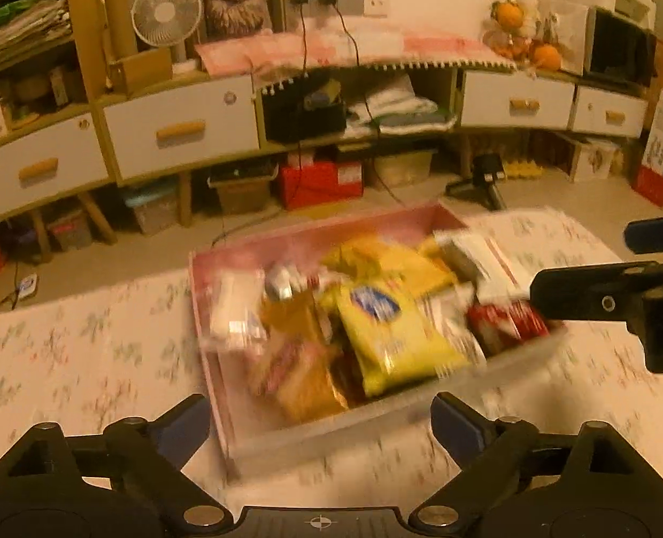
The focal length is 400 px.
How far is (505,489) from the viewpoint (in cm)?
6.4

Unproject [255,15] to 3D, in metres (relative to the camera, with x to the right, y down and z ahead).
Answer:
(-0.213, -0.744, 0.980)

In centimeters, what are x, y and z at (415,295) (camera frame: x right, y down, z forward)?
(6.1, 1.9, 28.4)

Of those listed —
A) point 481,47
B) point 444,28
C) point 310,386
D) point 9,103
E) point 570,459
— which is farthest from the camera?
point 444,28

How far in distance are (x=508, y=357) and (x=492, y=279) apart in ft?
0.20

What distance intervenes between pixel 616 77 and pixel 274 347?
1.55m

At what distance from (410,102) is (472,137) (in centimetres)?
27.9

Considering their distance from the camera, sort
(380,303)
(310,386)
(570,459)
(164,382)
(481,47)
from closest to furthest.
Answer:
(570,459), (310,386), (380,303), (164,382), (481,47)

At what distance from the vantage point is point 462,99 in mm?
1016

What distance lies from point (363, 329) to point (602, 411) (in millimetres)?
209

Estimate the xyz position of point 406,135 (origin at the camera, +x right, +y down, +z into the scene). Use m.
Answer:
(0.208, -0.372, 1.057)

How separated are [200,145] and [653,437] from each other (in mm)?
1013

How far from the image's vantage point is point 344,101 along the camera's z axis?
103.6 cm

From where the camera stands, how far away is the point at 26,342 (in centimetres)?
31.6

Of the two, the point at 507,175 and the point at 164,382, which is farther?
the point at 507,175

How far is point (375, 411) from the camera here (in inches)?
8.41

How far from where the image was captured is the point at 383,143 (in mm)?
1094

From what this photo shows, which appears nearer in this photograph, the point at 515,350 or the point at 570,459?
the point at 570,459

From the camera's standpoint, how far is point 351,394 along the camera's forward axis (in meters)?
0.23

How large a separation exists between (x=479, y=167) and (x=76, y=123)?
1.06 meters

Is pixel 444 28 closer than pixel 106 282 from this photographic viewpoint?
No

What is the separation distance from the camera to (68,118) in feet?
2.50

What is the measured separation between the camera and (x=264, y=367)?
0.22 m
